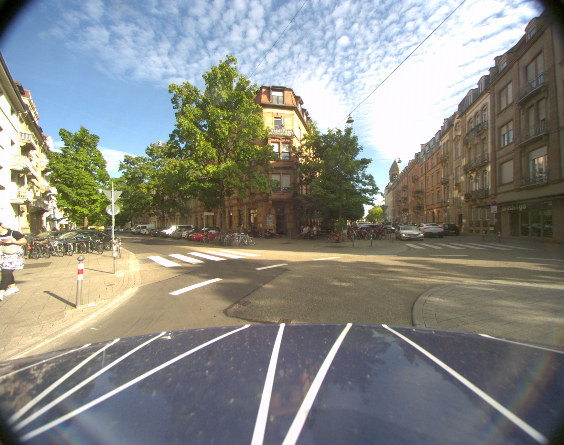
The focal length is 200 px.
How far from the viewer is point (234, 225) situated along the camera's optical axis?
93.7 ft

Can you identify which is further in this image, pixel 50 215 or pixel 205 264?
pixel 50 215

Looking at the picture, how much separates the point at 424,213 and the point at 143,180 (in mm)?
55830

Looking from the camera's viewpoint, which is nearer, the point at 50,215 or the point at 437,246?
the point at 437,246

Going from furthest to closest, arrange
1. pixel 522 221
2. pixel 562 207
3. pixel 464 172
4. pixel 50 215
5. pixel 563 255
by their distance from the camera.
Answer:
pixel 50 215, pixel 464 172, pixel 522 221, pixel 562 207, pixel 563 255

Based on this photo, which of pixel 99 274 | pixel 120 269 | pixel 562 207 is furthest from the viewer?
pixel 562 207

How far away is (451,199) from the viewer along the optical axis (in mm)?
29300

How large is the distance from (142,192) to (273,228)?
94.4ft

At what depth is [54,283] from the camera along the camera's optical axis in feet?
19.6

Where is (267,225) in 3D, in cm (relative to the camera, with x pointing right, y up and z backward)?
(-188, -14, -2341)

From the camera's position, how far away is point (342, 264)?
794 centimetres

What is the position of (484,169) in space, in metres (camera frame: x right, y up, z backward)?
(21.96, 6.02, -21.56)

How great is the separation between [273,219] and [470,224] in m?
24.6

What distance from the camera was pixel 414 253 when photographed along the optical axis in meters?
10.8

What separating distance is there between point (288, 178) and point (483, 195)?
69.4 feet

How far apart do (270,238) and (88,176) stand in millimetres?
19524

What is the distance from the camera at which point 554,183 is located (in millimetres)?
13645

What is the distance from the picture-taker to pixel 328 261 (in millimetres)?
8812

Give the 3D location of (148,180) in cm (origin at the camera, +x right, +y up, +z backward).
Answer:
(-2136, 704, -3142)

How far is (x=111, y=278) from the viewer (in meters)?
6.60

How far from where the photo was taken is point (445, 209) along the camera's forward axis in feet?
105

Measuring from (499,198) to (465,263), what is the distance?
1854 centimetres

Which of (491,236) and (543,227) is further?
(491,236)
